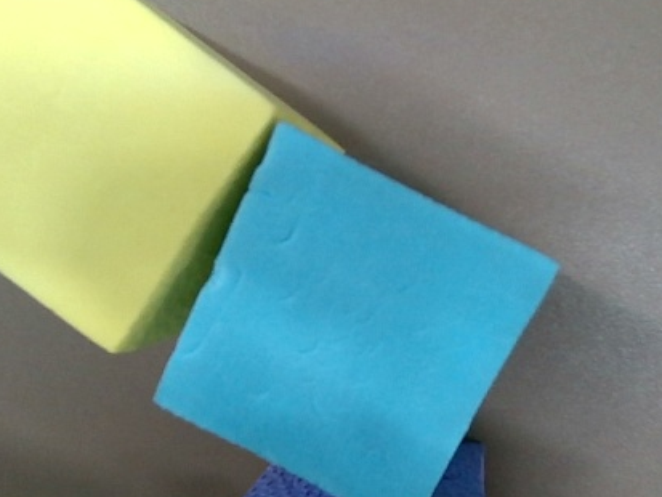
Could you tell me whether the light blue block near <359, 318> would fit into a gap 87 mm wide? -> yes
